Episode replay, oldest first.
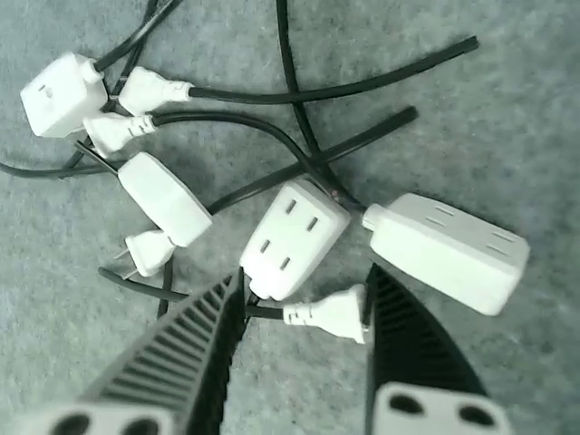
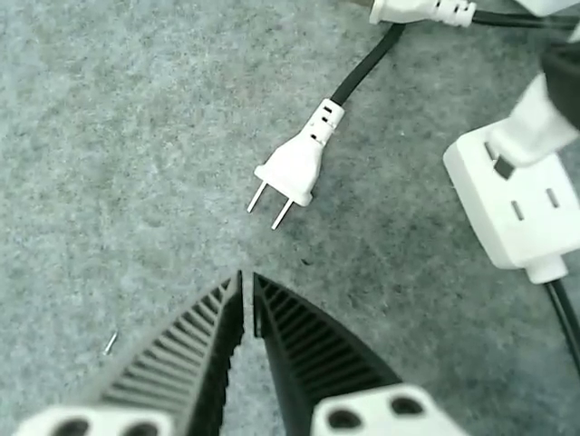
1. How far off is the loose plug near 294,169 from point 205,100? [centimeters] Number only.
4.9
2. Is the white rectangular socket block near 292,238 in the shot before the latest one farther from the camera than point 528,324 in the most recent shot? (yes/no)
yes
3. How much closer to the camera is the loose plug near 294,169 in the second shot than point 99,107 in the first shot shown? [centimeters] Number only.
7.7
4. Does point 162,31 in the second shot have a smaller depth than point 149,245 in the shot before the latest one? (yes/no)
yes
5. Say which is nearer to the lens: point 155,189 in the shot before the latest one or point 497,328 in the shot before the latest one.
point 497,328 in the shot before the latest one
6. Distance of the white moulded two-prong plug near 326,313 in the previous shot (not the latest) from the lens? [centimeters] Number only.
17.3
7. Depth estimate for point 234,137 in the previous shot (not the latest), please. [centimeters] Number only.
19.1
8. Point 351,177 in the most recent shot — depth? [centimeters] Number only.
14.4
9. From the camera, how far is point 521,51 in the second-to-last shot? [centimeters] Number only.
14.0
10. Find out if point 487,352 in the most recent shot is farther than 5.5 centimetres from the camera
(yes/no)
yes
